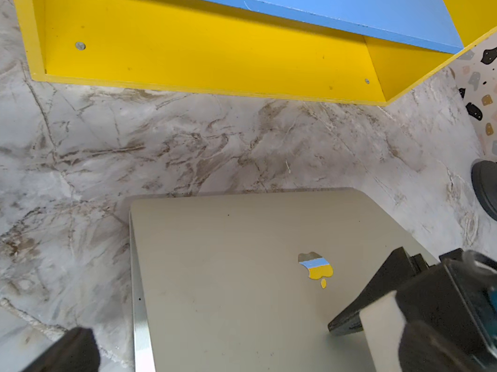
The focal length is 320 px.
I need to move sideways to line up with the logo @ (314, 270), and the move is 5.5 cm right.
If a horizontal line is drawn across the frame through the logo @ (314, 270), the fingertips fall below it.
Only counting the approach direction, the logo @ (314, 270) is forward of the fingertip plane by 14.0 cm.
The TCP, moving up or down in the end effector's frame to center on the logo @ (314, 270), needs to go 11.3 cm down.
